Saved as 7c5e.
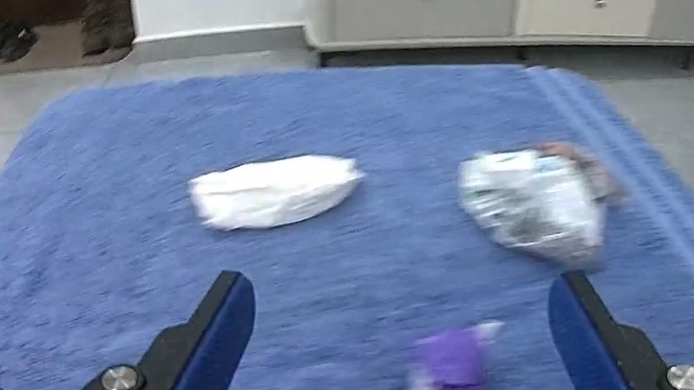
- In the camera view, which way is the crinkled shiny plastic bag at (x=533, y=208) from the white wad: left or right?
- Right
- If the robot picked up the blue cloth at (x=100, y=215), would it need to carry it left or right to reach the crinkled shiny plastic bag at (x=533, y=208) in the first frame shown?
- Right
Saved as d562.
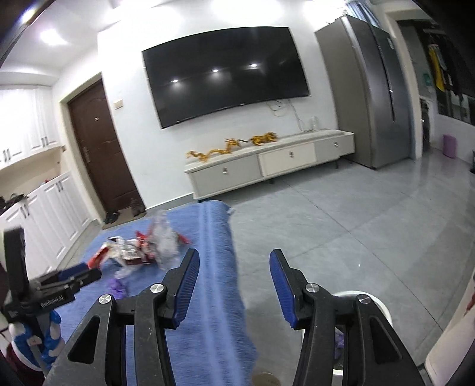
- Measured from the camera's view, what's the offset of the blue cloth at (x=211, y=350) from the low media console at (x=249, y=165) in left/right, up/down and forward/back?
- 16.7 cm left, 57.2 cm down, 136.9 cm back
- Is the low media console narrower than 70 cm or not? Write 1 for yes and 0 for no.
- 1
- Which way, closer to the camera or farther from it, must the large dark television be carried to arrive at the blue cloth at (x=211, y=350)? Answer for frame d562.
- Closer
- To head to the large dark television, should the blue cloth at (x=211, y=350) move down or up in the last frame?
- Up
